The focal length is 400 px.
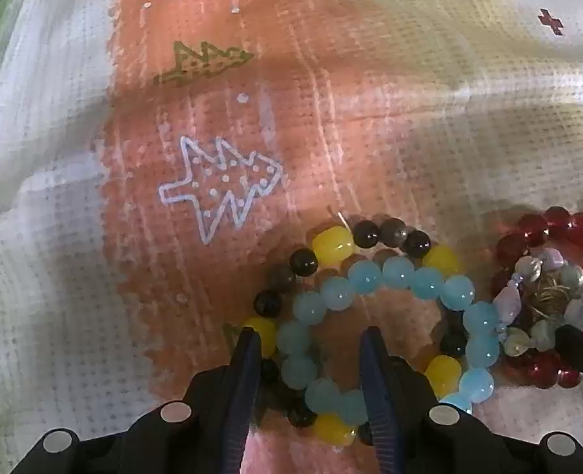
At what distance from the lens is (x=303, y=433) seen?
0.113 metres

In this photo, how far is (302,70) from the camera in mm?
137

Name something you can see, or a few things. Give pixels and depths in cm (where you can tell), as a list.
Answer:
- blue bracelet (387, 280)
- yellow-and-dark bracelet (335, 245)
- red bracelet (580, 232)
- patterned cloth (44, 141): 13.5 cm
- pale mixed-bead bracelet (509, 299)

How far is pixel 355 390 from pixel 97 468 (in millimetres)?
80

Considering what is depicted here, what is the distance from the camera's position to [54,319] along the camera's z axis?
0.379ft

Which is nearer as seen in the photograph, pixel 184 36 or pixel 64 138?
pixel 64 138

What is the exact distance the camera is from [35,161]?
0.126 metres

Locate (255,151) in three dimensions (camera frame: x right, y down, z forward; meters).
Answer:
(-0.012, -0.029, 0.132)

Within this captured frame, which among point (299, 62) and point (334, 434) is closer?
point (334, 434)

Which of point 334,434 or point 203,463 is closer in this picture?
point 203,463

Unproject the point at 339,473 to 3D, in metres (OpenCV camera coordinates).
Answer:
(0.014, 0.075, 0.109)

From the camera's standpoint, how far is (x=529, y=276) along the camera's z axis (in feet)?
0.386

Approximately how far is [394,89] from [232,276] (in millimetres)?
90

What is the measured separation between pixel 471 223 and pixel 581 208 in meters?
0.057

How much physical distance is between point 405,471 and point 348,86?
12.2cm

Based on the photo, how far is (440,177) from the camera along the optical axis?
0.137m

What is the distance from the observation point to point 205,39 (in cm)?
15.5

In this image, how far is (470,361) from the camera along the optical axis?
0.377ft
